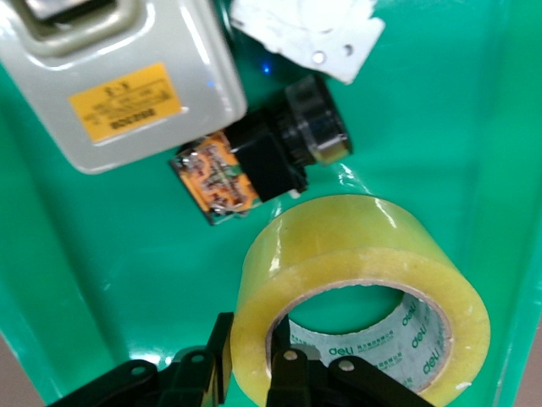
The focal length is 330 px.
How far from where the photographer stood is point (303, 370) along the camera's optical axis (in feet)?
0.358

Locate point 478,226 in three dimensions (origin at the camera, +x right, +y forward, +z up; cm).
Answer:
(10.4, 16.5, -1.0)

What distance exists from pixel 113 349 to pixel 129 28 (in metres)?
0.189

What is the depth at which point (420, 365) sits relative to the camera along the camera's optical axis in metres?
0.161

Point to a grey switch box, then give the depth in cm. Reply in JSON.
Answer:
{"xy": [110, 76], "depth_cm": 9.0}

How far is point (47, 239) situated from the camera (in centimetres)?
16.2

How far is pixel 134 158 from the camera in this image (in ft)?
0.335

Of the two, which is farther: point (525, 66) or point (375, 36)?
point (525, 66)

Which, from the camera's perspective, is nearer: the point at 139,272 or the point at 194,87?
the point at 194,87

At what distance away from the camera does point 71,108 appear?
9.4cm

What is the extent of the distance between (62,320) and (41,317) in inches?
0.45

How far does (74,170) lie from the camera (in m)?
0.152

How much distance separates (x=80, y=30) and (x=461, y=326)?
0.548 ft

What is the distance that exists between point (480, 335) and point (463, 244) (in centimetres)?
5.1

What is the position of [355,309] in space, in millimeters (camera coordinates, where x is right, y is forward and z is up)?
(48, 192, -60)

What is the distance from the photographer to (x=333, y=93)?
0.139 metres

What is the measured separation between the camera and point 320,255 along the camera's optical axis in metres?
0.120

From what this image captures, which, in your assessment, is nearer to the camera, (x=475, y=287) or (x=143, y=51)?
(x=143, y=51)
